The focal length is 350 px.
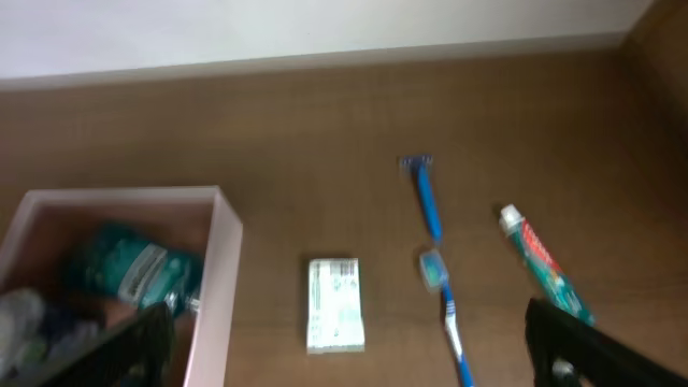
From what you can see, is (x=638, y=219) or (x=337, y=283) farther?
(x=638, y=219)

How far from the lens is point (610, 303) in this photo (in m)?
0.37

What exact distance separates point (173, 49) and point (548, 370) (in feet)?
2.00

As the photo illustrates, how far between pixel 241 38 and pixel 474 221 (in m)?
0.43

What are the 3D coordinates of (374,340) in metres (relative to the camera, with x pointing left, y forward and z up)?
(-0.035, 0.361, -0.154)

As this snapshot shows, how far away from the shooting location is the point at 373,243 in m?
0.41

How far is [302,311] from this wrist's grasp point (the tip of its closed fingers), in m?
0.30

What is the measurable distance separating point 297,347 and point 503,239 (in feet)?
0.87

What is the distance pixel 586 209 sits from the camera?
0.43m

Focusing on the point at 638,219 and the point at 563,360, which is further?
the point at 638,219

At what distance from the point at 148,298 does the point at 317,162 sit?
0.822 feet

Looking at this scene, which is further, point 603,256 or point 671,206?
point 671,206

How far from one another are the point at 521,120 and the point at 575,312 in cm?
26.8

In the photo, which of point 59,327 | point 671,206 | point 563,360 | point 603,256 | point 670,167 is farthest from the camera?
point 670,167

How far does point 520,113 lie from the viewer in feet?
1.67

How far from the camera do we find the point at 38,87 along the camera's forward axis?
1.803ft

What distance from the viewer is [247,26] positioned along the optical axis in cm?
51.8

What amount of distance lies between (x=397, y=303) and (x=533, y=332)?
0.30 meters

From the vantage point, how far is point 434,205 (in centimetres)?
43.6

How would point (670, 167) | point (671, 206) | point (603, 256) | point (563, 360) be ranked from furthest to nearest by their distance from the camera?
point (670, 167) > point (671, 206) > point (603, 256) > point (563, 360)

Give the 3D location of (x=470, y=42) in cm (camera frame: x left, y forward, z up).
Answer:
(-21.8, 58.4, 25.2)

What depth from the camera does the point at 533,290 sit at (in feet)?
1.25

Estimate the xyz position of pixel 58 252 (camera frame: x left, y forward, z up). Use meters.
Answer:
(0.309, 0.377, -0.065)

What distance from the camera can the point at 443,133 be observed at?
492 mm

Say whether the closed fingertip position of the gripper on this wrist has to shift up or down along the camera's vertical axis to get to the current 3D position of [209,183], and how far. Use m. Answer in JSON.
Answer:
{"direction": "up", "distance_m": 0.047}

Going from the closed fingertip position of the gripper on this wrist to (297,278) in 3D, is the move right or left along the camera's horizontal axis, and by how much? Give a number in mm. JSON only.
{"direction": "left", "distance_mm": 49}

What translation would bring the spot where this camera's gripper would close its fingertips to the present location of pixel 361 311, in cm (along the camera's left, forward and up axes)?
(-2.3, 28.0, -9.3)
